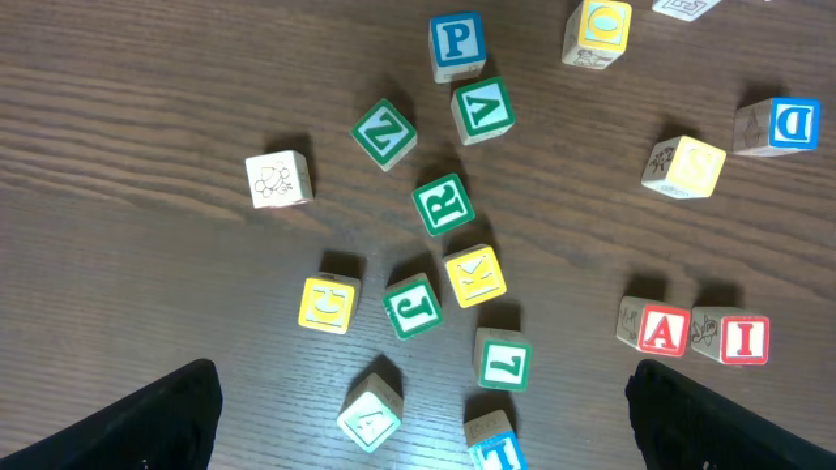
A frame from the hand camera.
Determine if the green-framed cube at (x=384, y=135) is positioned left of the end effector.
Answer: Yes.
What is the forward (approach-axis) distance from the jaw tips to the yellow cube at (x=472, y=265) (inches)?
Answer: Around 6.0 inches.
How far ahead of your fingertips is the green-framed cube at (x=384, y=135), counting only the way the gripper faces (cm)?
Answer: Around 18.2 centimetres.
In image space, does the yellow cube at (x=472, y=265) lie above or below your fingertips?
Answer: Above.
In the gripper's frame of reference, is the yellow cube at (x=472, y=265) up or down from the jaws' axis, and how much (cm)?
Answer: Down by 5.7 centimetres.
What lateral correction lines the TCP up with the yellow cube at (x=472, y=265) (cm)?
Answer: Right by 3.1 centimetres.
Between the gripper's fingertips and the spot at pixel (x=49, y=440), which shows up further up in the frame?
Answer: The gripper's fingertips.
